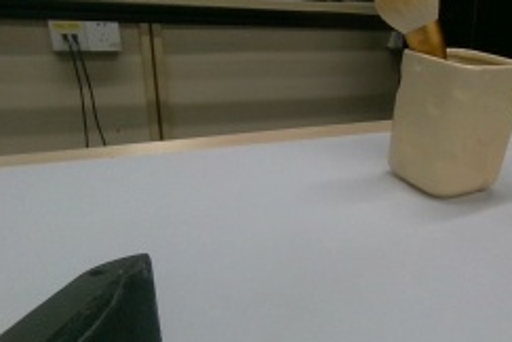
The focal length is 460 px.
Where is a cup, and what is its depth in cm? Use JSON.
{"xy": [458, 98], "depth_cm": 34.1}
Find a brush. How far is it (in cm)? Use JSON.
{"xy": [411, 11], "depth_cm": 34.7}
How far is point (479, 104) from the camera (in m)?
0.345
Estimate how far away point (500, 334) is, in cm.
24.4
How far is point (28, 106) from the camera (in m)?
1.253
